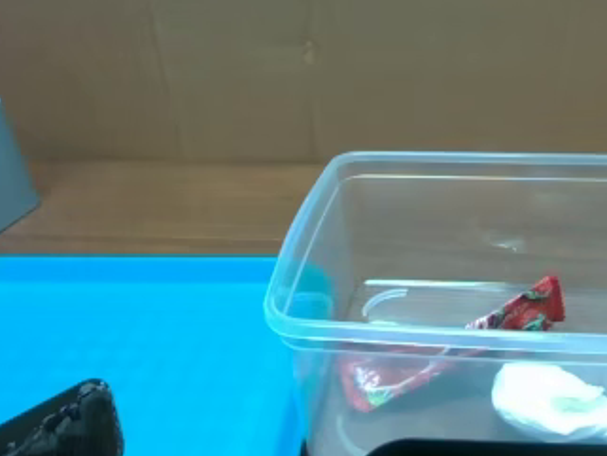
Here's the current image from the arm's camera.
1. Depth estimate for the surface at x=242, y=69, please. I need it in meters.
0.622m
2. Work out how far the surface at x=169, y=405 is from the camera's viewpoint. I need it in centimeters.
36.6cm
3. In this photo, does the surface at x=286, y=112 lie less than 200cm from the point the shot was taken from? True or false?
true
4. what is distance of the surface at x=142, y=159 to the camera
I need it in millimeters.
705mm
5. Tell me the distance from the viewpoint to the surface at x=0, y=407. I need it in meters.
0.381m
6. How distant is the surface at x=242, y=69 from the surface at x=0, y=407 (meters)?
0.369m
